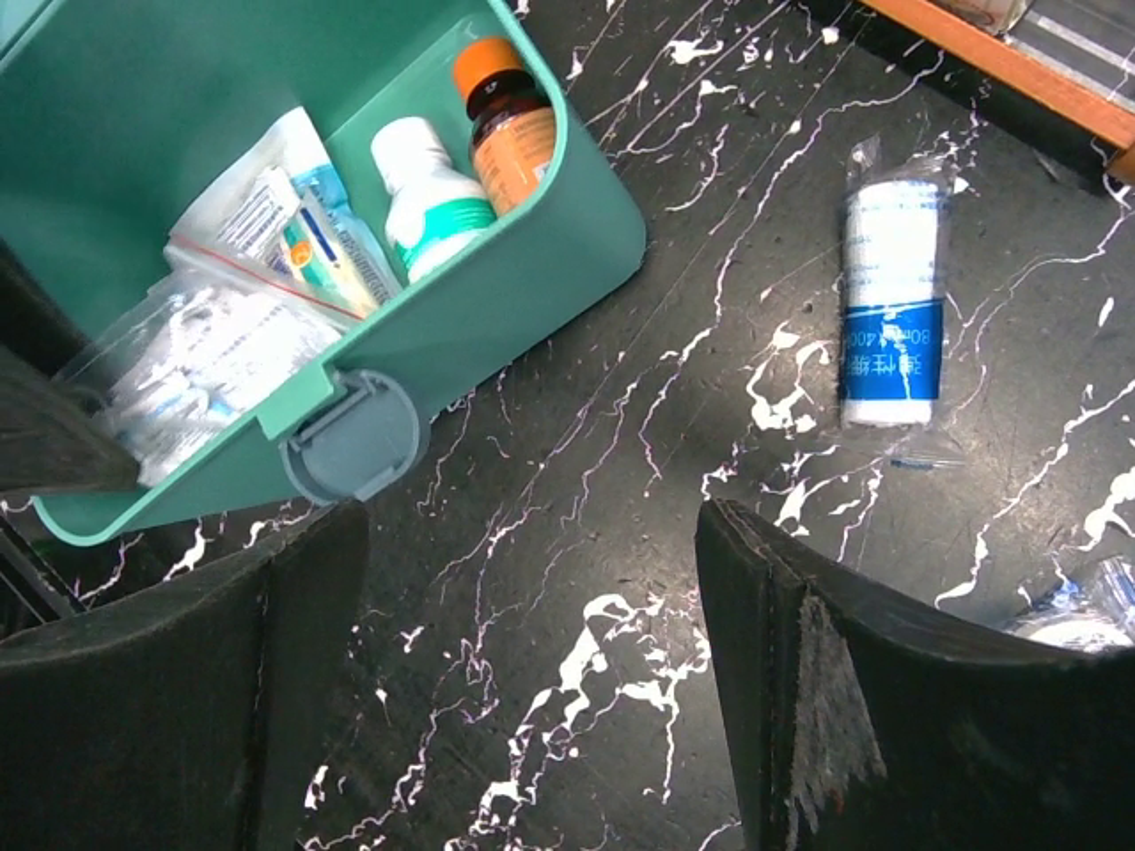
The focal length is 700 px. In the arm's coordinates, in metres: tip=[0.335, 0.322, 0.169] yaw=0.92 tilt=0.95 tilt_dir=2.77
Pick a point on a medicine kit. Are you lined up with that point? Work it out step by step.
Medicine kit: pixel (132, 101)
Spot straight below the gripper: (665, 478)
Error right in the image ~ -0.191 m
Error up in the image ~ 0.145 m
Image right, in the arm's axes = (cos(yaw), sin(yaw)) = (cos(0.92), sin(0.92)) = (0.606, 0.796)
Image up, in the arm's axes = (-sin(yaw), cos(yaw)) = (-0.796, 0.606)
Move = error right * image right + error up * image up = -0.191 * (0.606, 0.796) + 0.145 * (-0.796, 0.606) = (-0.231, -0.064) m
Goal = tip + move = (0.335, 0.322) + (-0.231, -0.064) = (0.104, 0.258) m
Distance to move = sqrt((-0.231)**2 + (-0.064)**2) = 0.240 m
Lined up (within 0.02 m)? 0.240 >= 0.02, so no
